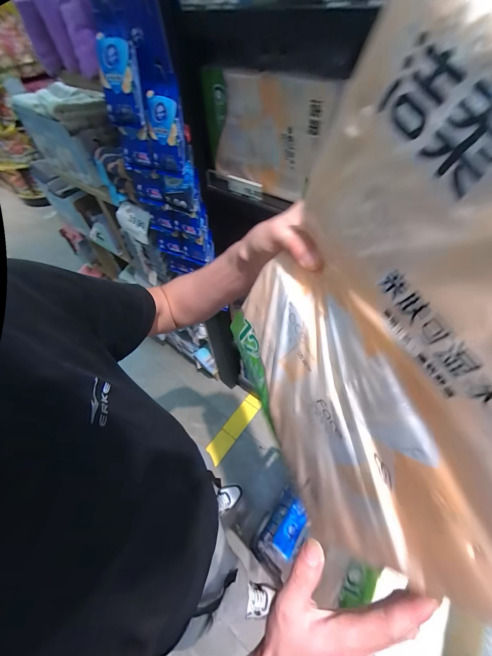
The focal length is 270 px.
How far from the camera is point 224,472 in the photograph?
52.10 inches

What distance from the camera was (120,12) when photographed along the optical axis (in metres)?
0.448

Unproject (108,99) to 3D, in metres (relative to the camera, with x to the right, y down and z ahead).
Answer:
(-0.277, -0.460, 0.536)

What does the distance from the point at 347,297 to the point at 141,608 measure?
368mm

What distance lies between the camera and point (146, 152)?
571 millimetres

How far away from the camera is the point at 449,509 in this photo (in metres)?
0.143

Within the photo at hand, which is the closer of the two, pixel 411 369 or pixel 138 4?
pixel 411 369

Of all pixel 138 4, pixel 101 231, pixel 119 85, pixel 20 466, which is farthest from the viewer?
pixel 101 231

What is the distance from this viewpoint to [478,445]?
12.2 cm

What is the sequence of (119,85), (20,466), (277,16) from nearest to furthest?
(20,466), (277,16), (119,85)

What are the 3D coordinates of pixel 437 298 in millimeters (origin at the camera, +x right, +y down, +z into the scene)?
(92, -14, 128)

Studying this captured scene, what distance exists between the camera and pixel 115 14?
455mm

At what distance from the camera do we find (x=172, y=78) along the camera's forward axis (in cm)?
47.2

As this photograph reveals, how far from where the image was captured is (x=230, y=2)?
0.391 meters

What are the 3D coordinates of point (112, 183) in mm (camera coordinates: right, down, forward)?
(-408, -443, 813)

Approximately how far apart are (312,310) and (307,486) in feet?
0.641

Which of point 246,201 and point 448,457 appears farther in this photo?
point 246,201

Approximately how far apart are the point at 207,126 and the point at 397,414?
0.678 metres

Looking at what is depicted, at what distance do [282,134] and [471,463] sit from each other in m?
0.553

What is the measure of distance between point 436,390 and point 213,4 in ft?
2.013

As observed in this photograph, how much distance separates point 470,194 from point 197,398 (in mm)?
1583

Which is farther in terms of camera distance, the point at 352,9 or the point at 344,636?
the point at 352,9

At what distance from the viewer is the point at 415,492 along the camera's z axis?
0.523 feet
